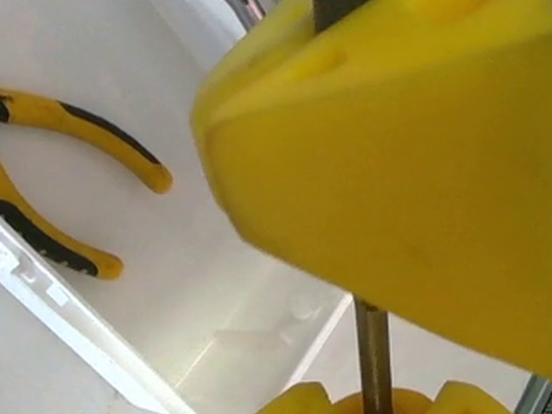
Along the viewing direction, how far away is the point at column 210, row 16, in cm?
33.7
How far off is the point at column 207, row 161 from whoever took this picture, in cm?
6.6
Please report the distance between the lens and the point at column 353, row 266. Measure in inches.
2.4
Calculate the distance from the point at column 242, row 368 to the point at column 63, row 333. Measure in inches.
2.9
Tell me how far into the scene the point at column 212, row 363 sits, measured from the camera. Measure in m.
0.324
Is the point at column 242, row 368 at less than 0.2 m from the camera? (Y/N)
N
